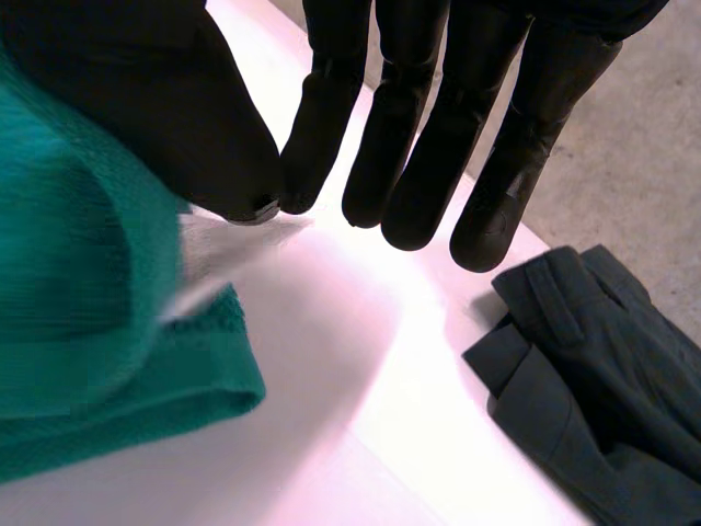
Which is further into the scene, the surface at (598,162) or the surface at (421,505)?
The surface at (598,162)
Does the surface at (671,466) lie farther from the camera than the surface at (652,145)? Yes or no?
No
what depth is the surface at (393,329) at
Measure in metres.
Roughly 0.24m
Looking at this photo, what's the depth of the surface at (272,54) (metres)?
Roughly 0.46m
camera to the surface at (79,448) distance pls
Measure in metres.
Roughly 0.11m
Please determine how far apart the surface at (272,54) and the surface at (421,505) are. Measure in metres.
Roughly 0.44m
